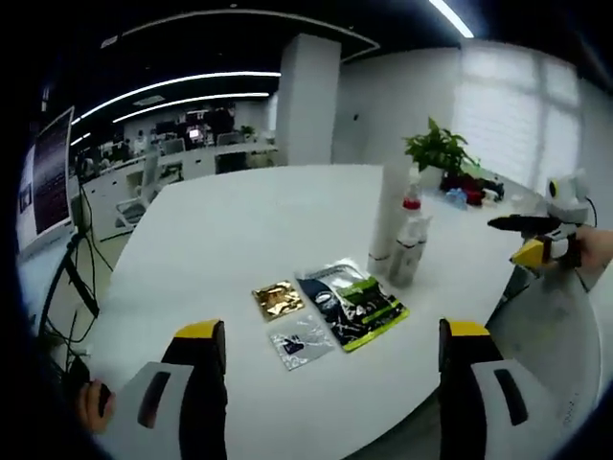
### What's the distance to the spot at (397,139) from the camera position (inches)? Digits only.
97.3

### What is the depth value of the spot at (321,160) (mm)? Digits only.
2977

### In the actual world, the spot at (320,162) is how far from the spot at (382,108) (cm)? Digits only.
128.6

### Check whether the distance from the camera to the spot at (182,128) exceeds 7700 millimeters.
Nope.

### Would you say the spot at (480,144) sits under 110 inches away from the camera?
Yep.

